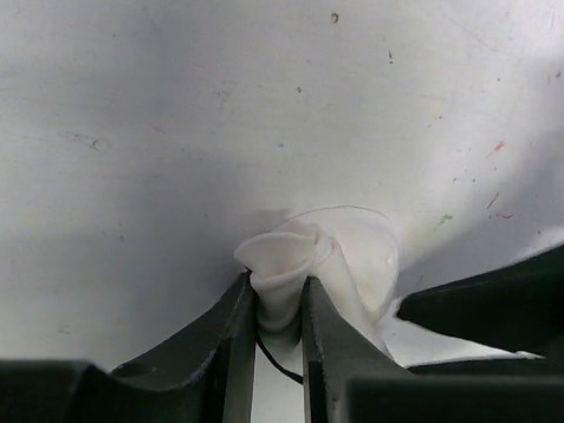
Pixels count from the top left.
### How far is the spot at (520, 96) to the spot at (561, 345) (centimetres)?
10.5 cm

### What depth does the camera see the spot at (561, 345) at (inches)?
7.1 in

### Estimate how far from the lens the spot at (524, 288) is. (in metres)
0.166 m

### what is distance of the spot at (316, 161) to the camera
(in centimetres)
15.3 cm

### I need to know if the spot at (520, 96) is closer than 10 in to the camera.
yes

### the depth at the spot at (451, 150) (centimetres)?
18.4 cm

